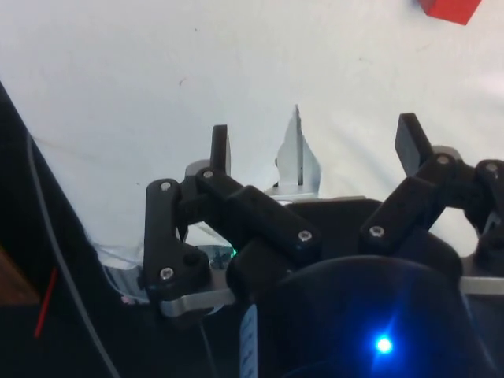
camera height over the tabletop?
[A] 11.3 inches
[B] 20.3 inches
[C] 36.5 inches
[B] 20.3 inches
